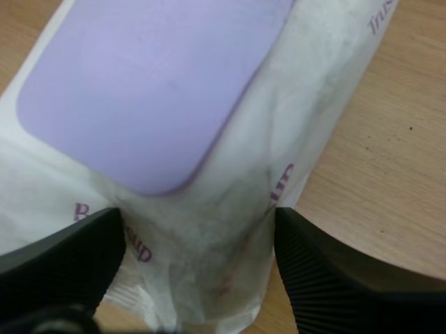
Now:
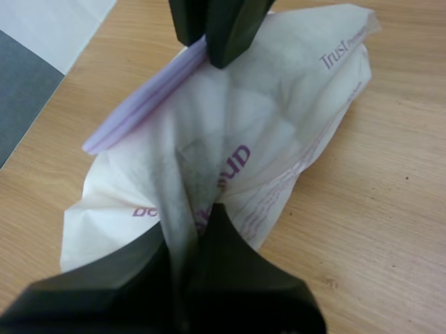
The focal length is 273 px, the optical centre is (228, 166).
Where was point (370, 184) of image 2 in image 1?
[366, 131]
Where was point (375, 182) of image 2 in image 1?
[373, 130]
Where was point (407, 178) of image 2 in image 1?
[411, 128]
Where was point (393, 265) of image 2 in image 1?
[382, 230]
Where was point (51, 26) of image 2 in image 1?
out of view
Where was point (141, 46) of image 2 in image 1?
out of view
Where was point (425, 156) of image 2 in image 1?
[435, 104]
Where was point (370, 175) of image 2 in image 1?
[368, 121]
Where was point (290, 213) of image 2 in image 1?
hidden
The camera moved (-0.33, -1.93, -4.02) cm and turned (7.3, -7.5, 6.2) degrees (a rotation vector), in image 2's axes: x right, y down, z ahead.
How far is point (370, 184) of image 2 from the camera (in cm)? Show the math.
In image 1: (366, 131)
Lens distortion: small
Without the rotation = (366, 131) rotated by (-7.3, 7.5, -6.2) degrees = (409, 147)
Parallax in x = 409 - 370 = 39 px
Pixels from centre = 409 - 228 = 181 px
Depth = (focal length × move right - pixels from centre × move ahead) / parallax = (273 × (-0.33) - 181 × (-4.02)) / 39 = (-90.09 - (-727.62)) / 39 = 637.53 / 39 = 16.3 cm
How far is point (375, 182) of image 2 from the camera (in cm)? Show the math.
In image 1: (373, 130)
Lens distortion: small
Without the rotation = (373, 130) rotated by (-7.3, 7.5, -6.2) degrees = (417, 145)
Parallax in x = 417 - 375 = 42 px
Pixels from centre = 417 - 228 = 189 px
Depth = (focal length × move right - pixels from centre × move ahead) / parallax = (273 × (-0.33) - 189 × (-4.02)) / 42 = (-90.09 - (-759.78)) / 42 = 669.69 / 42 = 15.9 cm
